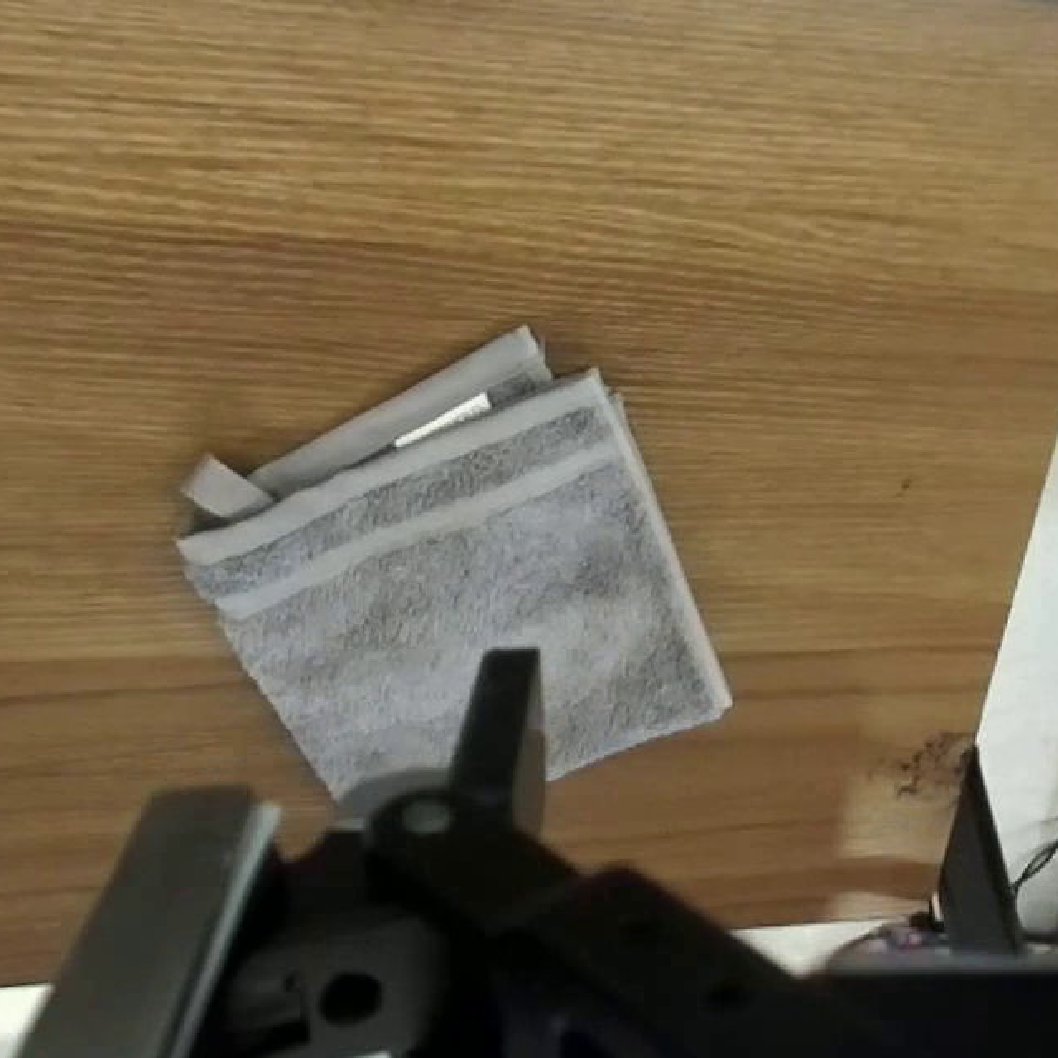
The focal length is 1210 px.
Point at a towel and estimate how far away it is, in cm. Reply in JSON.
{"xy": [446, 545], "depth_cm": 46.2}
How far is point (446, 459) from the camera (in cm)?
45.3
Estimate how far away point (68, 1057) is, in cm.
8.4
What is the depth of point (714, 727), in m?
0.57
